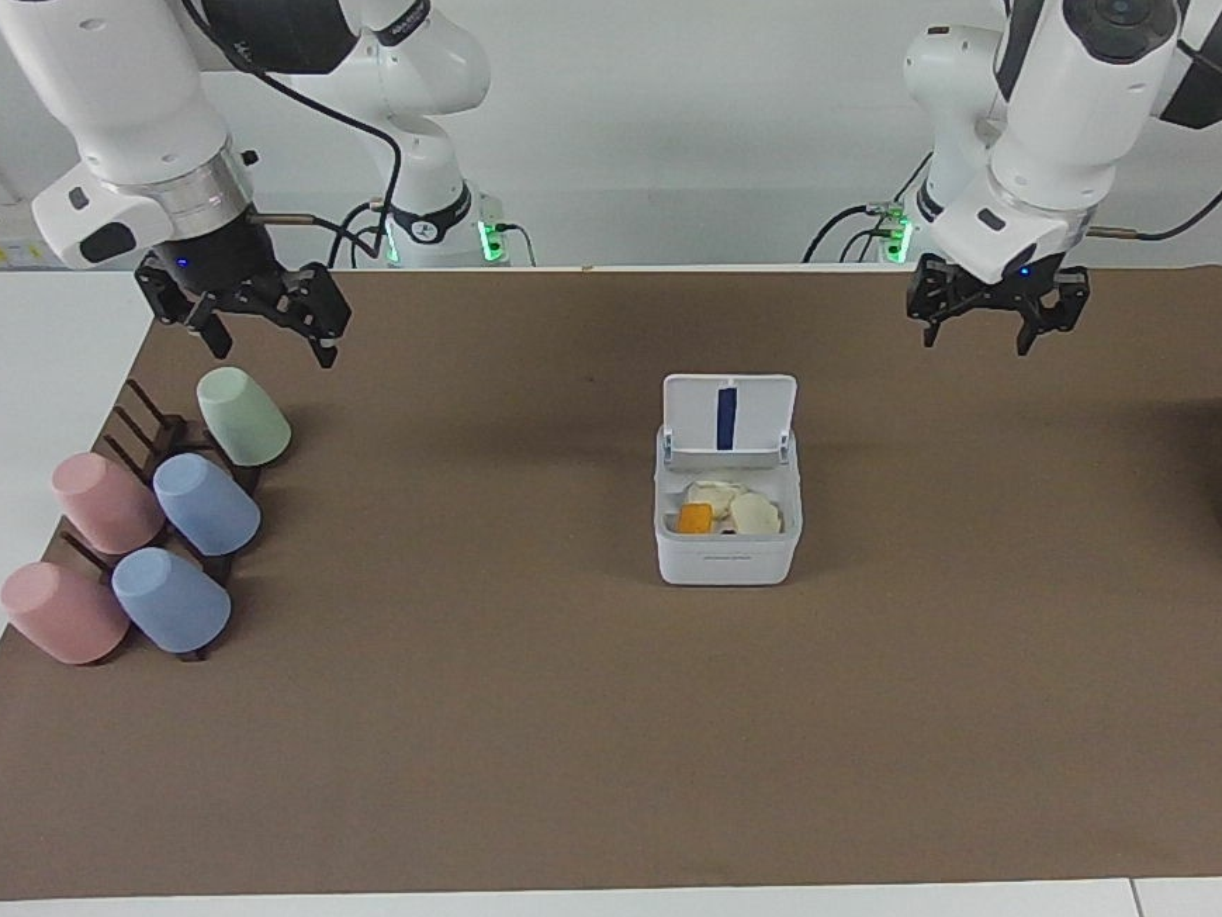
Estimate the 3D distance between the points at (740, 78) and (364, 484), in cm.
112.3
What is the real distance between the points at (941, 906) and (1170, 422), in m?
0.667
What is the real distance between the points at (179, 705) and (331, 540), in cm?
21.5
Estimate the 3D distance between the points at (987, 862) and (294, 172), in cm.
179.8
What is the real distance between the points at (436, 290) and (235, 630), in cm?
52.3
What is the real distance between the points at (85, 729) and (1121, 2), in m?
1.073
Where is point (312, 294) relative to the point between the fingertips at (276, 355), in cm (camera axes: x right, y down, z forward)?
6.9, -3.8, -8.3
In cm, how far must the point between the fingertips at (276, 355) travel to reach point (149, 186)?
21.7
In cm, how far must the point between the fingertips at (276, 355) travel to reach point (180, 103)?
25.8
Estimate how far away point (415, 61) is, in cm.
107.1
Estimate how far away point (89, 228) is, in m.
0.541
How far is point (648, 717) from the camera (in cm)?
87.0
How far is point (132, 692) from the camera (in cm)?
87.0
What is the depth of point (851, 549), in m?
0.990
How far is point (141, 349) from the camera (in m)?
1.135
